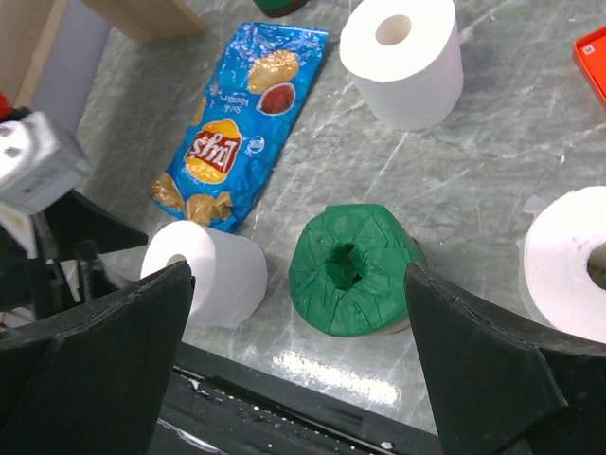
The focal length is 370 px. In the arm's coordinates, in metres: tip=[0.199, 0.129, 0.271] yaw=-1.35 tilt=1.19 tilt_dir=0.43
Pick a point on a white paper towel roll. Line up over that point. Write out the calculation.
White paper towel roll: pixel (228, 264)
Where the gripper would land: (399, 297)
Offset right in the image: about -0.191 m
Offset up in the image: about 0.043 m
Image right, in the arm's axes = (cos(yaw), sin(yaw)) = (cos(-1.35), sin(-1.35)) = (0.219, -0.976)
Image up, in the arm's axes = (-sin(yaw), cos(yaw)) = (0.976, 0.219)
Move = offset right * image right + offset up * image up = -0.191 * (0.219, -0.976) + 0.043 * (0.976, 0.219) = (0.000, 0.196) m
Target = tip + move = (0.199, 0.129) + (0.000, 0.196) = (0.199, 0.325) m
Distance to move = sqrt(0.000^2 + 0.196^2) = 0.196 m
Lined up before moving (within 0.02 m)? 0.196 >= 0.02, so no
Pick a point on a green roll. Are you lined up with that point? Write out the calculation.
Green roll: pixel (354, 251)
Where the gripper would land: (399, 297)
Offset right in the image: about -0.036 m
Offset up in the image: about 0.040 m
Image right, in the arm's axes = (cos(yaw), sin(yaw)) = (cos(-1.35), sin(-1.35)) = (0.219, -0.976)
Image up, in the arm's axes = (-sin(yaw), cos(yaw)) = (0.976, 0.219)
Move = offset right * image right + offset up * image up = -0.036 * (0.219, -0.976) + 0.040 * (0.976, 0.219) = (0.031, 0.044) m
Target = tip + move = (0.199, 0.129) + (0.031, 0.044) = (0.230, 0.173) m
Distance to move = sqrt(0.031^2 + 0.044^2) = 0.054 m
Lined up (within 0.02 m)? 0.054 >= 0.02, so no
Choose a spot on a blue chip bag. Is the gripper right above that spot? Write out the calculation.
Blue chip bag: pixel (213, 180)
Where the gripper would land: (399, 297)
Offset right in the image: about -0.274 m
Offset up in the image: about 0.176 m
Image right, in the arm's axes = (cos(yaw), sin(yaw)) = (cos(-1.35), sin(-1.35)) = (0.219, -0.976)
Image up, in the arm's axes = (-sin(yaw), cos(yaw)) = (0.976, 0.219)
Move = offset right * image right + offset up * image up = -0.274 * (0.219, -0.976) + 0.176 * (0.976, 0.219) = (0.112, 0.306) m
Target = tip + move = (0.199, 0.129) + (0.112, 0.306) = (0.311, 0.435) m
Distance to move = sqrt(0.112^2 + 0.306^2) = 0.326 m
Lined up (within 0.02 m)? 0.326 >= 0.02, so no
